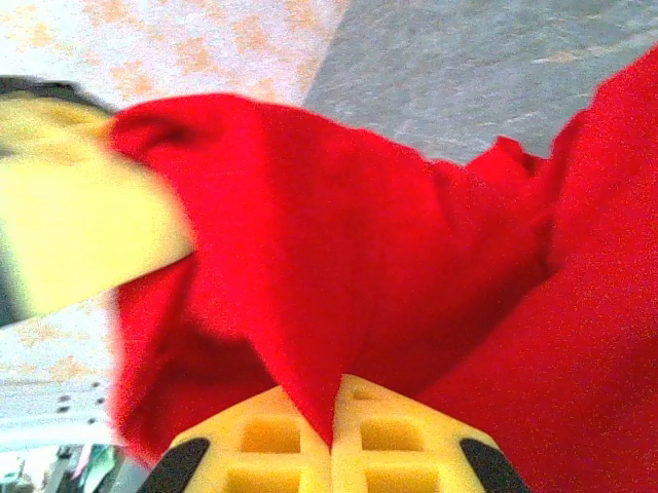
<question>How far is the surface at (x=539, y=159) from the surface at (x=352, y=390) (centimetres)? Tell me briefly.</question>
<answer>Straight line: 27.4 centimeters.</answer>
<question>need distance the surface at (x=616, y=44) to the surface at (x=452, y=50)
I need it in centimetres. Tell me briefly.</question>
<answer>That's roughly 15.7 centimeters.</answer>
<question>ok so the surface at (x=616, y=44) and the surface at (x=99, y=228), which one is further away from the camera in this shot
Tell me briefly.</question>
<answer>It would be the surface at (x=616, y=44).</answer>
